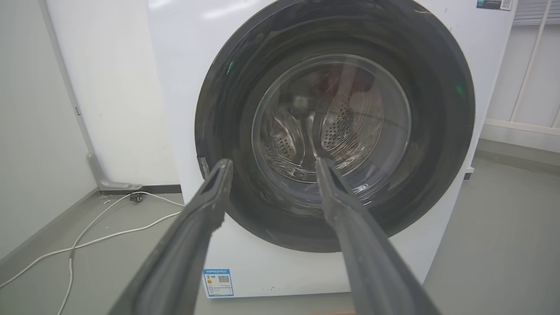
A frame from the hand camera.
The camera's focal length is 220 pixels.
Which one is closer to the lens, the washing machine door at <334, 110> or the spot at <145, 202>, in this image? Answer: The closer one is the washing machine door at <334, 110>.
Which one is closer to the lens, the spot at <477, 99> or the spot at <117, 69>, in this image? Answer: The closer one is the spot at <477, 99>.
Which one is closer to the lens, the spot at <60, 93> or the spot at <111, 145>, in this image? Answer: The closer one is the spot at <60, 93>.
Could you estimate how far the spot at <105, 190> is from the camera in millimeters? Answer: It's about 1090 mm away.
